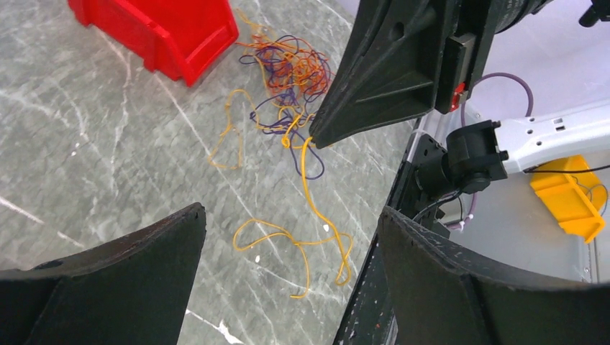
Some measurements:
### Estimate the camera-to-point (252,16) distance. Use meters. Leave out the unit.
0.503

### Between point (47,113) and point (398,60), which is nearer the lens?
point (398,60)

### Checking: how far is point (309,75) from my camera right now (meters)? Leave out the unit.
0.512

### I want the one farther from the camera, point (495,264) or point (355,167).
point (355,167)

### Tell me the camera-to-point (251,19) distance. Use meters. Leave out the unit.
0.499

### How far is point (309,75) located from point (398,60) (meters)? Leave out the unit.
0.350

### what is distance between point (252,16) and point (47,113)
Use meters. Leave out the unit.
0.324

